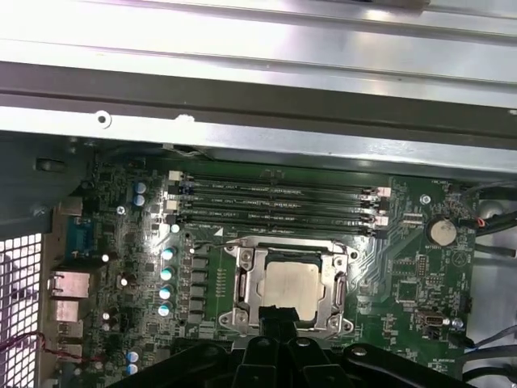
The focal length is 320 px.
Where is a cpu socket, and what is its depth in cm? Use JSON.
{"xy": [299, 274], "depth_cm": 23.8}
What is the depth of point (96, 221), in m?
0.24
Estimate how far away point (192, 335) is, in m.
0.24
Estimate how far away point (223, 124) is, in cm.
9.1
